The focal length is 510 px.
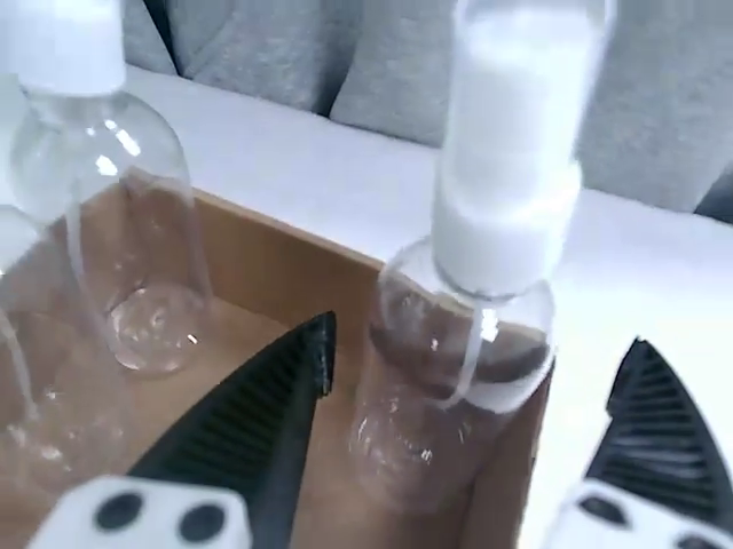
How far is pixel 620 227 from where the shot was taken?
0.281 metres

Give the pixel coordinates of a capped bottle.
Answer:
[452,395]

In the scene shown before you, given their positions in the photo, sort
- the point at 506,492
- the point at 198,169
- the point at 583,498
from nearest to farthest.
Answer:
1. the point at 583,498
2. the point at 506,492
3. the point at 198,169

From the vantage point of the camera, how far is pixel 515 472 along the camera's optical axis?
0.425 ft

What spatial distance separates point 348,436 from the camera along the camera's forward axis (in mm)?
179

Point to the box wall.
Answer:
[265, 269]

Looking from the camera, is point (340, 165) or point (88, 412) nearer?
point (88, 412)

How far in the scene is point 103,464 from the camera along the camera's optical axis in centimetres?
16.5

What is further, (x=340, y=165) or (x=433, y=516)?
(x=340, y=165)

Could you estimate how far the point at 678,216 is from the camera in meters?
0.289

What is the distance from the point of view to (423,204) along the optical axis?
0.905ft

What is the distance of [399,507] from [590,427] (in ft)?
0.279

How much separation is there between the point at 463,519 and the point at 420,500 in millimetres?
20

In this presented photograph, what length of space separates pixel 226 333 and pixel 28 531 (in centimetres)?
8.6

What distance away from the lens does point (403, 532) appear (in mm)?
163

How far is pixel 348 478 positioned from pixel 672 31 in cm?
21.5

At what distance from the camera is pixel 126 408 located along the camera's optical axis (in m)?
0.178

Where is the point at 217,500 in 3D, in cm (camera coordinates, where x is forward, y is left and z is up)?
(7.4, 2.3, -3.2)

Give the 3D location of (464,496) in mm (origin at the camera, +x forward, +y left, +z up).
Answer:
(173, -30, -74)
